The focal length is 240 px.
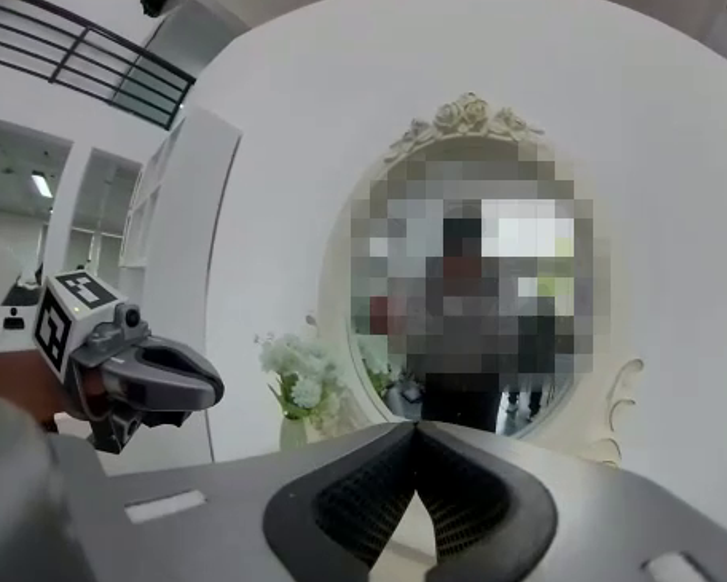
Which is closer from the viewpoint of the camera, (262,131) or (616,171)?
(616,171)

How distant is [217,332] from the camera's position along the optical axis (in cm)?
84.1

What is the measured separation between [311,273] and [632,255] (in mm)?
666

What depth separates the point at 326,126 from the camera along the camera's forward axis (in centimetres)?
67.3

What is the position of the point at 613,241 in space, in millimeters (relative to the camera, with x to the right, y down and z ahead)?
(400, -87, 259)

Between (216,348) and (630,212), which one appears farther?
(216,348)

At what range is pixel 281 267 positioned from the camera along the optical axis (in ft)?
2.22

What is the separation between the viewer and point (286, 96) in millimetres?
857

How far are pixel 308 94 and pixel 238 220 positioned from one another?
0.52m

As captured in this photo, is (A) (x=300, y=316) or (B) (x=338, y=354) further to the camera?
(A) (x=300, y=316)

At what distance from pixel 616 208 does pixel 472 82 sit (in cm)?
44.6

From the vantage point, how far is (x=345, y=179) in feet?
1.93

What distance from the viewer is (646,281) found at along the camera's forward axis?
0.22m

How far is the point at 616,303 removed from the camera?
24.7cm

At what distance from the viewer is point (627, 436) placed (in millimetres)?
183

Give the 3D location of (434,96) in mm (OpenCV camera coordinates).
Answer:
(151, -486, 488)

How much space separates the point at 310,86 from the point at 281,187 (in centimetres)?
45.2

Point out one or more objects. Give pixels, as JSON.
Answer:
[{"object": "oval mirror", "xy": [466, 286]}]
